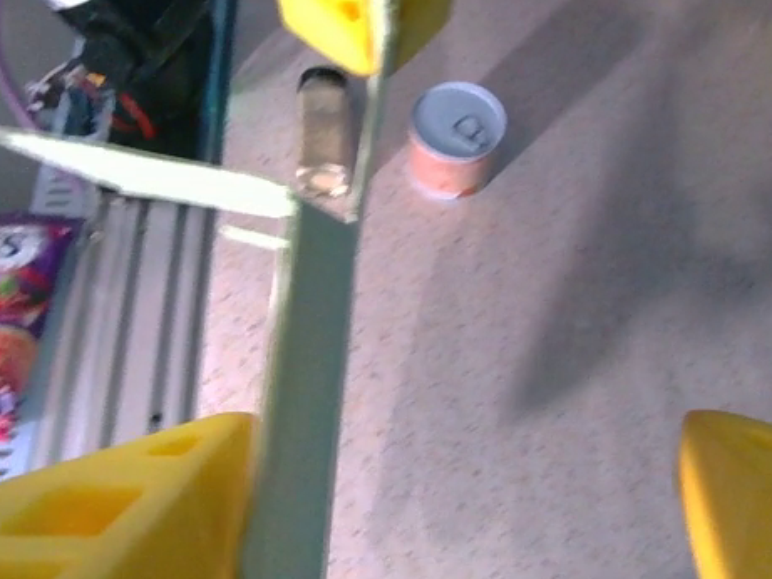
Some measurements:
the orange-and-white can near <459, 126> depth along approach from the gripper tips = 426 mm.
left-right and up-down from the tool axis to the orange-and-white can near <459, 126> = Left by 3 mm, down by 105 mm.
